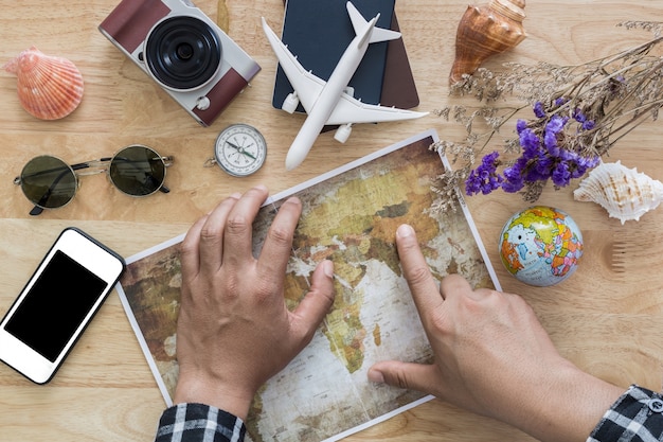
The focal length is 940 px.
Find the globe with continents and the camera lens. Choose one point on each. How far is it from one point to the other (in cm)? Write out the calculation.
Globe with continents: pixel (540, 246), depth ≈ 74.9 cm
Camera lens: pixel (183, 52), depth ≈ 76.6 cm
Offset in the image plane ≈ 32.6 cm
Depth offset = 76.6 - 74.9 = 1.7 cm
Straight-line distance = √(offset in the image plane² + depth offset²) = √(32.6² + 1.7²) = 32.6 cm
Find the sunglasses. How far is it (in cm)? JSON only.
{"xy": [65, 180], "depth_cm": 79.9}
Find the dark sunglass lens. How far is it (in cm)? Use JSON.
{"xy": [48, 181], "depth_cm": 79.8}
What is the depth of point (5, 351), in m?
0.810
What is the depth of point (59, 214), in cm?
80.8
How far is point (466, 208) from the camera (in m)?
0.802
